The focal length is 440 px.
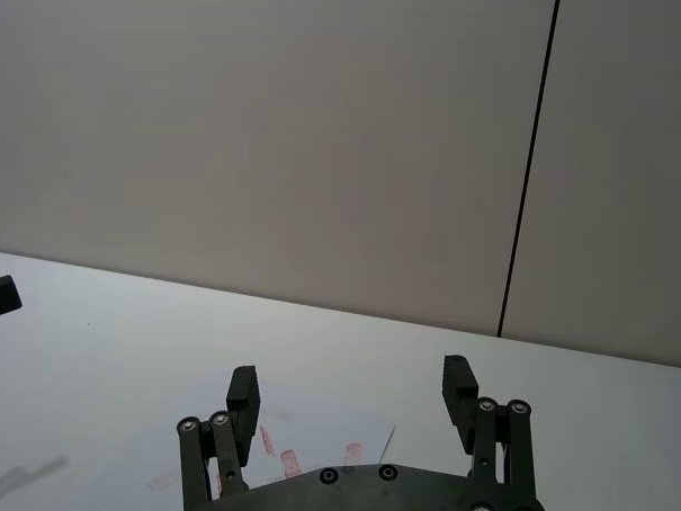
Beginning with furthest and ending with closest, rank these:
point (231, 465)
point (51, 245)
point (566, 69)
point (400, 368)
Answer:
point (51, 245), point (400, 368), point (566, 69), point (231, 465)

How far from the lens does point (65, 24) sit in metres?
0.575

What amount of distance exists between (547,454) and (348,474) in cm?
35.8

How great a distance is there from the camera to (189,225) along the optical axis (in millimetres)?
634

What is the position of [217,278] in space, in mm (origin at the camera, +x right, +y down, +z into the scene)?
(-182, 34, 654)

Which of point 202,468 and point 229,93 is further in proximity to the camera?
point 229,93

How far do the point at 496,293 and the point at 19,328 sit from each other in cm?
59.1

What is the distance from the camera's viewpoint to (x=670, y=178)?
42.5 cm

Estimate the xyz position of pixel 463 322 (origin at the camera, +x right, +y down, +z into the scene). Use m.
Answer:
(0.153, 0.084, 0.554)

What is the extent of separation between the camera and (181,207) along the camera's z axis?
62.6 cm

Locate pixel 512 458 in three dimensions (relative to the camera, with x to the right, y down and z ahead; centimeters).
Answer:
(4.8, 5.7, 12.3)

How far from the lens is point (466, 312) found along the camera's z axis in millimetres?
548

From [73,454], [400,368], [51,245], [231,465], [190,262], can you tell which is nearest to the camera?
[231,465]

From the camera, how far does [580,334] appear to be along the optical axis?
0.513 metres

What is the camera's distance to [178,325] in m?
0.560

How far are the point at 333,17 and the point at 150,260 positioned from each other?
444 millimetres

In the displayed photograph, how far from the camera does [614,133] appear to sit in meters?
0.426

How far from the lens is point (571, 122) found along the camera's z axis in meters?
0.435

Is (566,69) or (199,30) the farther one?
(199,30)

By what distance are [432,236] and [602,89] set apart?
0.726ft

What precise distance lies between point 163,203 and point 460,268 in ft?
1.380

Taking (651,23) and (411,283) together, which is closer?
(651,23)

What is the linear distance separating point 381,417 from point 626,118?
367mm
